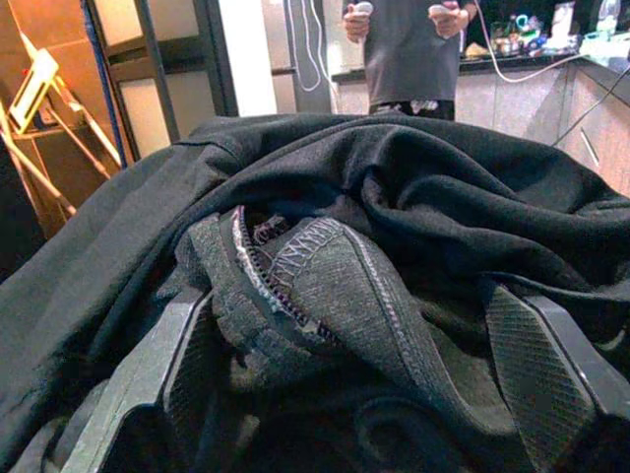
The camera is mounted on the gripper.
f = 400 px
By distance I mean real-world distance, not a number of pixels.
I'm wondering how far the spot at pixel column 172, row 246 is from the spot at pixel column 550, row 297. A rough figure will do. Best guess: 10 centimetres.
How far off is the spot at pixel column 104, row 321 from whoever took this picture? A rough figure will do. Maybe 10 centimetres.
From where this photo was taken, how far away is the spot at pixel column 274, row 292? A rough figure will do. 8 centimetres or so.
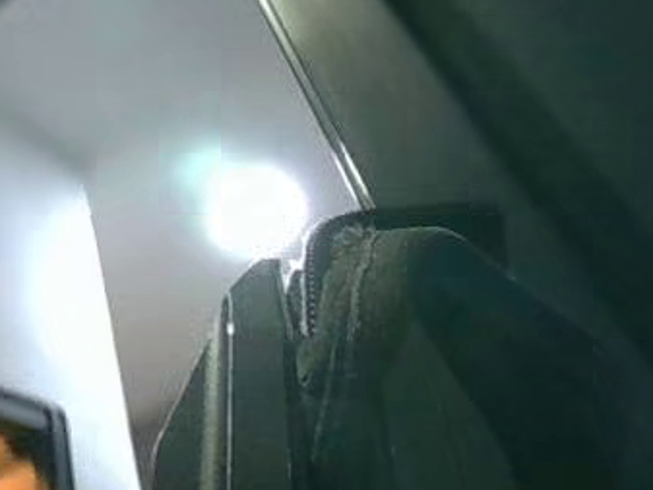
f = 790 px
I'm wondering how far the spot at pixel column 514, row 297 is from the spot at pixel column 355, row 341. A rough figure will do. Best guess: 2 centimetres.
How far off is the spot at pixel column 436, row 452 from whoever took this picture? A rough figure will do. Maybe 7 centimetres.
From where this photo was taken, how far away is the spot at pixel column 487, row 297? A rough figure will do. 8 centimetres or so.
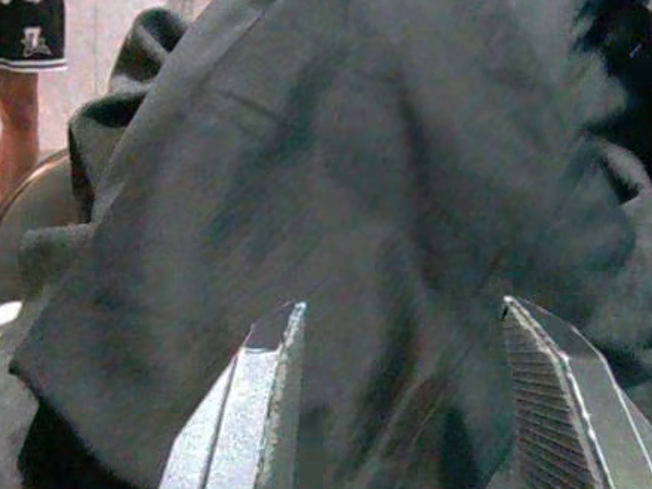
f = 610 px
I'm wondering how far the spot at pixel column 600, row 208 is from the spot at pixel column 402, row 471. A rough figure will do. Best guess: 9 centimetres.
How far off is the spot at pixel column 402, row 471 from whoever took this picture? A rough figure will do. Maybe 13 centimetres.
From where this photo was taken, how far away is the spot at pixel column 31, row 452? A rough figure will do. 15 centimetres or so.
